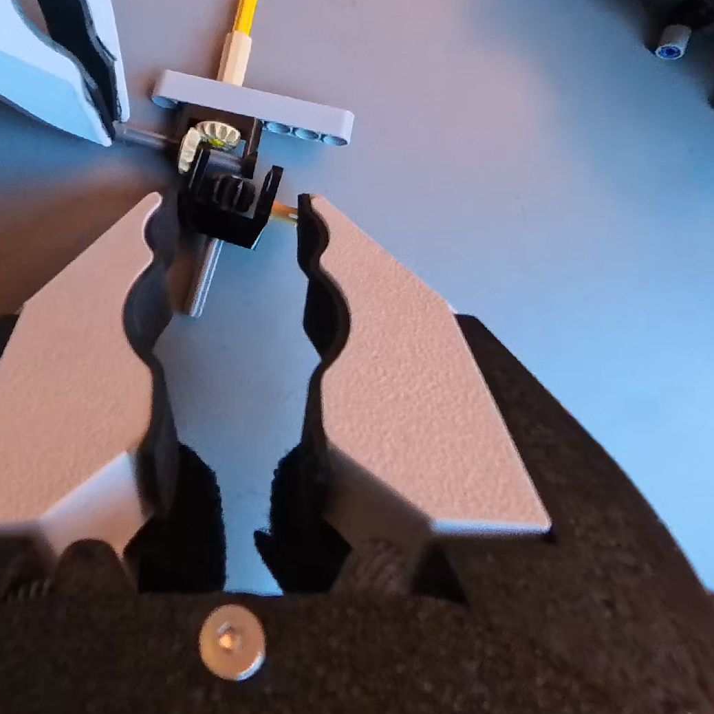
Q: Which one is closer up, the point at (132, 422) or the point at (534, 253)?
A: Should be the point at (132, 422).
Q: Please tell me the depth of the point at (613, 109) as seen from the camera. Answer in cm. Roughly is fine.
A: Looks like 19 cm.
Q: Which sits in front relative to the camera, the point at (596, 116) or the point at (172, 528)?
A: It looks like the point at (172, 528) is nearer.
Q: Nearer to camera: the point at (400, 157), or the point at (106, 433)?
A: The closer one is the point at (106, 433).
